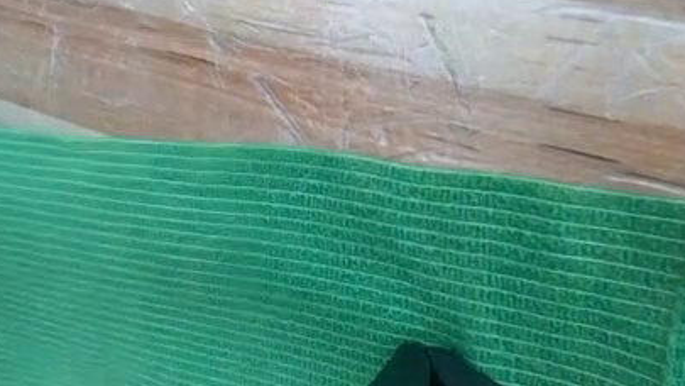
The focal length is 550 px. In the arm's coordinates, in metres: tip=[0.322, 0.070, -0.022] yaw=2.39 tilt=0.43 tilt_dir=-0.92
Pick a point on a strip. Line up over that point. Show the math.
Strip: at (334, 320)
Going straight down, the gripper lands at: (431, 367)
Offset right in the picture ≈ -0.017 m
Offset up in the picture ≈ 0.010 m
Picture right, in the arm's axes = (cos(yaw), sin(yaw)) = (cos(2.39), sin(2.39)) = (-0.731, 0.683)
Picture up, in the arm's axes = (-sin(yaw), cos(yaw)) = (-0.683, -0.731)
Move = offset right × picture right + offset up × picture up = -0.017 × (-0.731, 0.683) + 0.010 × (-0.683, -0.731) = (0.006, -0.019) m
Target = tip + move = (0.322, 0.070) + (0.006, -0.019) = (0.328, 0.051) m
Length of the move = √(0.006² + (-0.019)²) = 0.01992 m
Lined up before moving (within 0.02 m)? 0.01992 < 0.02, so yes
